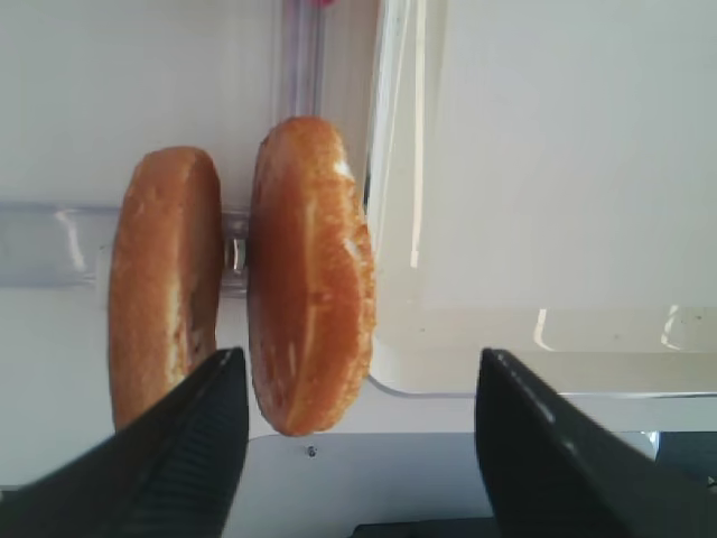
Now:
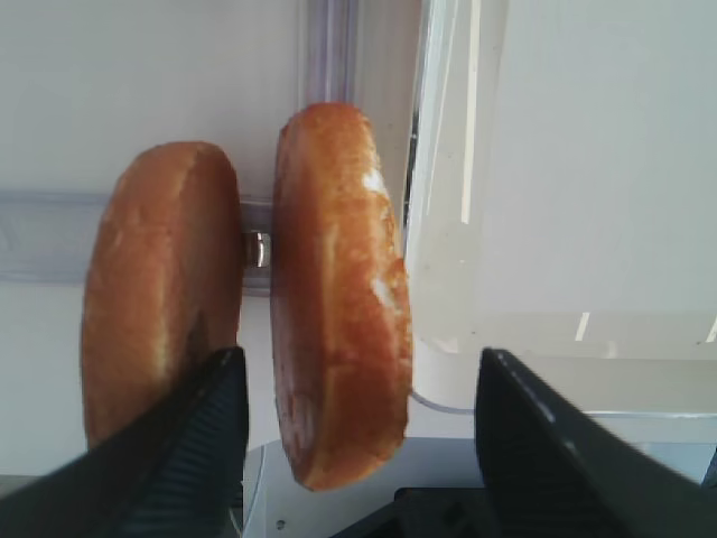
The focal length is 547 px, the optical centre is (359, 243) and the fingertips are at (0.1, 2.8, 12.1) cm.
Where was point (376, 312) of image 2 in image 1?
[347, 262]
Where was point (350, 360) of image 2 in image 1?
[327, 300]
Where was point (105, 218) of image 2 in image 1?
[128, 195]
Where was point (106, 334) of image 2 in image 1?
[131, 282]
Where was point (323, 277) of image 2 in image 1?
[305, 237]
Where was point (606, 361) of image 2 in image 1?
[549, 354]
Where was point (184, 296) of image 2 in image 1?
[189, 260]
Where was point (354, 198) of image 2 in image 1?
[328, 179]
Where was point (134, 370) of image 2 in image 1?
[153, 310]
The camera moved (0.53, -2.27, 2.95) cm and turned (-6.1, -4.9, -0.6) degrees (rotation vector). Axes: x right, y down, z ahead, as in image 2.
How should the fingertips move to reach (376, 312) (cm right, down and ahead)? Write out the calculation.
In image 1: (347, 262)
Lens distortion: small
Corrected for the turn = (347, 262) rotated by (6.1, 4.9, 0.6) degrees = (394, 204)
Disparity in y = 204 − 312 = -108 px
Pixels from centre = 204 − 243 = -39 px
Depth = (focal length × move down − pixels from centre × move ahead) / disparity = (547 × (-2.27) − (-39) × 2.95) / (-108) = (-1241.69 − (-115.05)) / (-108) = -1126.64 / (-108) = 10.4 cm
Right of the camera = (x − centre x) × depth / focal length = (376 − 359) × 10.4 / 547 = 0.3 cm
Down from the camera = (y − centre y) × depth / focal length = (312 − 243) × 10.4 / 547 = 1.3 cm
Offset = (right, down, depth) − fingertips = (0.3, 1.3, 10.4) − (0.1, 2.8, 12.1) = (0.2, -1.5, -1.7) cm
If I closed now, would that point be between the fingertips? no
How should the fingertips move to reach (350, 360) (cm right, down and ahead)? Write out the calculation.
In image 1: (327, 300)
Lens distortion: small
Corrected for the turn = (327, 300) rotated by (6.1, 4.9, 0.6) degrees = (374, 241)
Disparity in y = 241 − 360 = -119 px
Pixels from centre = 241 − 243 = -2 px
Depth = (focal length × move down − pixels from centre × move ahead) / disparity = (547 × (-2.27) − (-2) × 2.95) / (-119) = (-1241.69 − (-5.9)) / (-119) = -1235.79 / (-119) = 10.4 cm
Right of the camera = (x − centre x) × depth / focal length = (350 − 359) × 10.4 / 547 = -0.2 cm
Down from the camera = (y − centre y) × depth / focal length = (360 − 243) × 10.4 / 547 = 2.2 cm
Offset = (right, down, depth) − fingertips = (-0.2, 2.2, 10.4) − (0.1, 2.8, 12.1) = (-0.3, -0.6, -1.7) cm
If I closed now, would that point be between the fingertips? maybe
